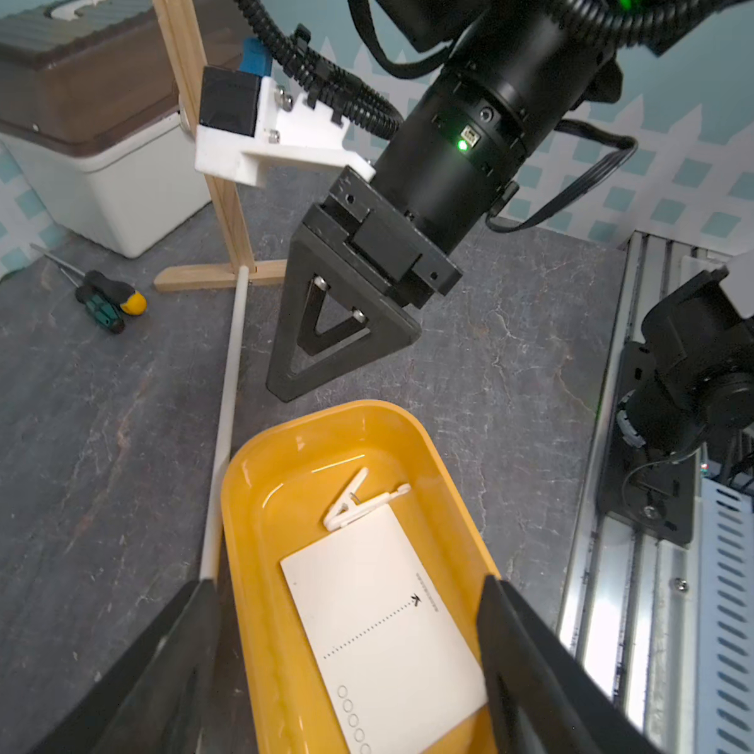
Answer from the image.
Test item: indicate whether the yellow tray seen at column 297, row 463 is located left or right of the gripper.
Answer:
left
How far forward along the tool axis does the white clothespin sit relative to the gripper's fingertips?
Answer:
approximately 20.8cm
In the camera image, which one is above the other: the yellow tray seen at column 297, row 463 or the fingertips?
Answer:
the yellow tray seen at column 297, row 463
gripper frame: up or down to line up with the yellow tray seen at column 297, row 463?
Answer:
down
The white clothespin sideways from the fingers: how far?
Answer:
right 0.4cm
